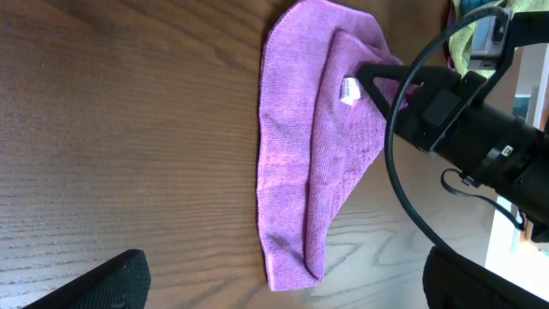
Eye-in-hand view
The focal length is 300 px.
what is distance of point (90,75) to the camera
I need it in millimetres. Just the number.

181

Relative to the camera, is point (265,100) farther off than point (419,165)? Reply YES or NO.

NO.

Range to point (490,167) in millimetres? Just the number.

226

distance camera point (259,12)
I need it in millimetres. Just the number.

249

